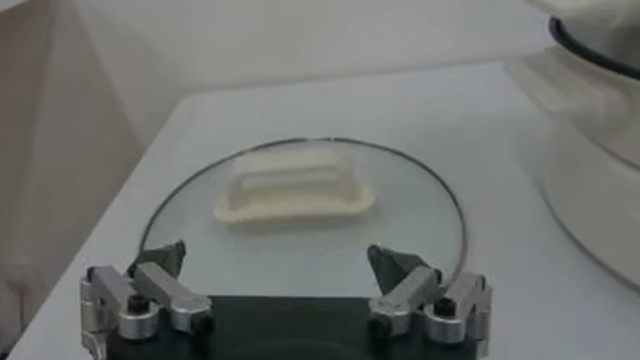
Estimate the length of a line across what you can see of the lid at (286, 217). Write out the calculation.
Actual size ≈ 28.8 cm
Endpoints: (153, 217), (464, 217)
Size in the image = 464 - 153 = 311 px
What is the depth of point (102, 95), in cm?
77.5
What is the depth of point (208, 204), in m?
0.462
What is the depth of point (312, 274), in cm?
36.6
